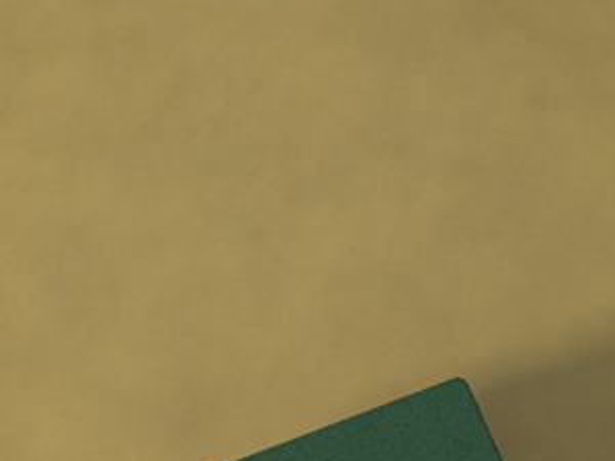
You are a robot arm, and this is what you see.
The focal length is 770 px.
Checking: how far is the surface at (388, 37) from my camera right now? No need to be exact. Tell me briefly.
The distance between the lens and the surface at (388, 37) is 39 cm.
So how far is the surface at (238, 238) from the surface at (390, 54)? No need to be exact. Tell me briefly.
The surface at (390, 54) lies at a distance from the surface at (238, 238) of about 12 cm.
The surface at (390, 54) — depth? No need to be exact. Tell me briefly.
The surface at (390, 54) lies at roughly 38 cm from the camera.
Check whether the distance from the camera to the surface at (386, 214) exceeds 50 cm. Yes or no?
no
